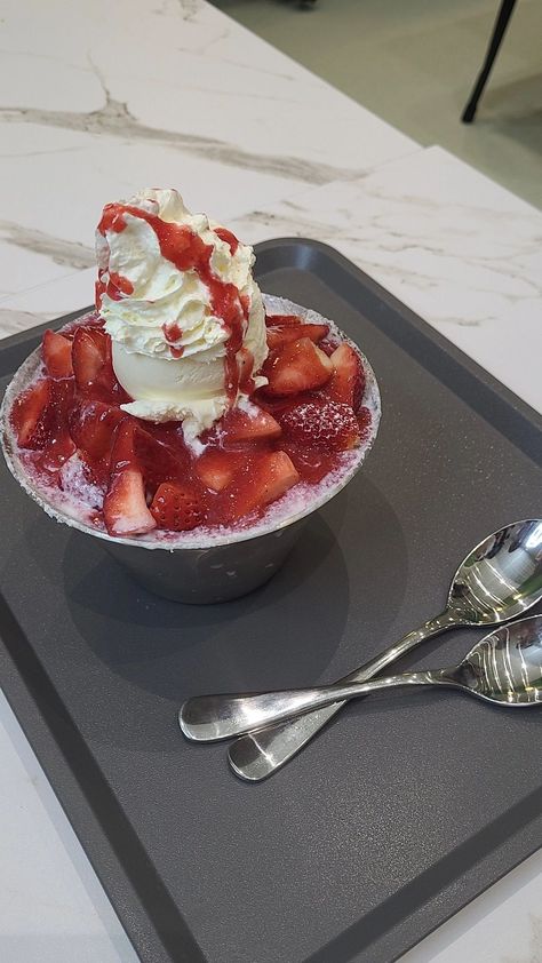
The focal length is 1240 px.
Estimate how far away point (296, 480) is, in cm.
46.0
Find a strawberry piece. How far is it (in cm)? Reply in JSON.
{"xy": [126, 487], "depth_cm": 44.7}
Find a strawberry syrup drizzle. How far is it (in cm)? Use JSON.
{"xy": [197, 261], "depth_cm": 45.3}
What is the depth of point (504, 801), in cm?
45.5
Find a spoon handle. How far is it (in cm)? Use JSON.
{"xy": [280, 705], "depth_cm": 47.1}
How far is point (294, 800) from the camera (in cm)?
45.6
